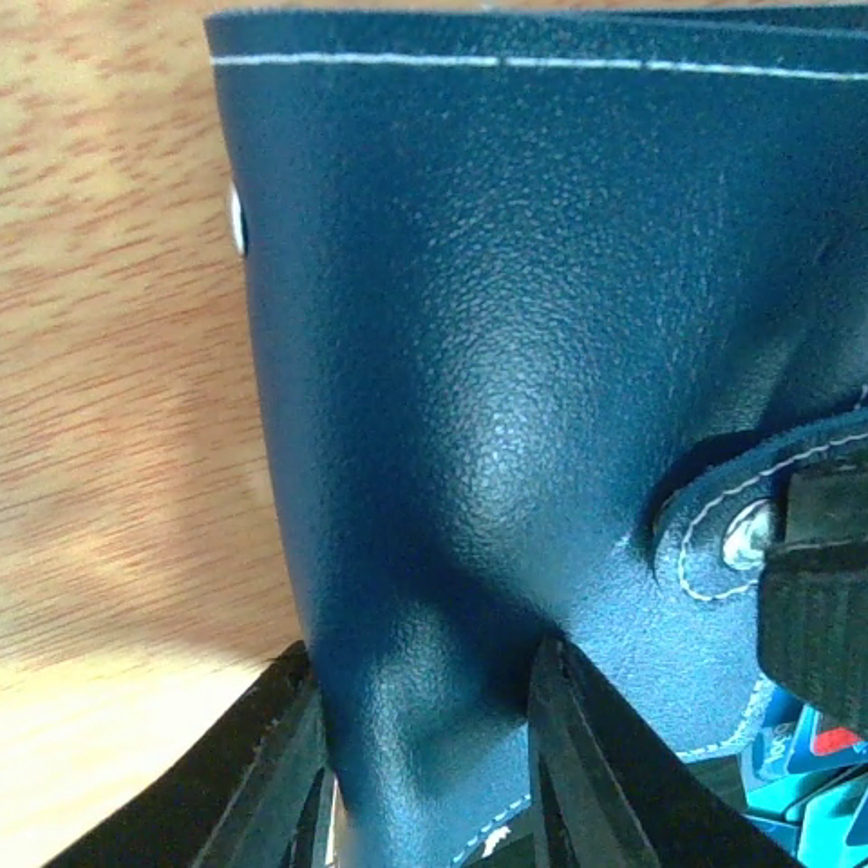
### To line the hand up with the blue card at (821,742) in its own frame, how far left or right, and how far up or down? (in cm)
8.0 right / 5.0 down

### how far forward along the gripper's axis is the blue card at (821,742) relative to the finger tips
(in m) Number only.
0.033

